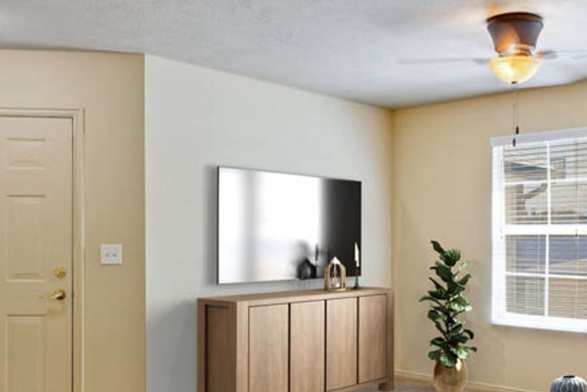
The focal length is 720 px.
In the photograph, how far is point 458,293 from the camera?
563 centimetres

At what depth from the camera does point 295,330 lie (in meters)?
5.14

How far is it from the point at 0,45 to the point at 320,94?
2.22 m

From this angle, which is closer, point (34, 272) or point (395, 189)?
point (34, 272)

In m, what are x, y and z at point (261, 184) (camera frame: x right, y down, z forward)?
(-0.21, -0.07, 5.53)

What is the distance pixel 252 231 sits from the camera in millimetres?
5452

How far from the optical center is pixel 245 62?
5159 millimetres

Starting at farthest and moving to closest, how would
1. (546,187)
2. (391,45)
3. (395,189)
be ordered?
1. (395,189)
2. (546,187)
3. (391,45)

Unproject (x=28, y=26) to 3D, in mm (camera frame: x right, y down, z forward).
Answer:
(-1426, -912, 4572)

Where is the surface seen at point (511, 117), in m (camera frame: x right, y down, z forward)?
(1.73, -0.63, 5.66)

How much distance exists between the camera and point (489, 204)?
576cm

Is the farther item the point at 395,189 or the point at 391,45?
the point at 395,189

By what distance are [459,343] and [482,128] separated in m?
1.76

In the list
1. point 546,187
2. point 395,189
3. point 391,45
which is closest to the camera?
point 391,45

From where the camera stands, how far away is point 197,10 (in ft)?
13.5

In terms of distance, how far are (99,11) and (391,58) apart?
173 centimetres

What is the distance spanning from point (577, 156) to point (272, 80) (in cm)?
234

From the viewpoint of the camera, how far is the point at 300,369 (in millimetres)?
5152

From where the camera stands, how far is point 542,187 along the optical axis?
5407mm

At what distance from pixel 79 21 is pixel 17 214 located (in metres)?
1.37

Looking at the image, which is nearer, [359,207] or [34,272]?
[34,272]

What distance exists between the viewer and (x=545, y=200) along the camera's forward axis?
538cm

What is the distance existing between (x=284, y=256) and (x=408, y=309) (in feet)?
4.55
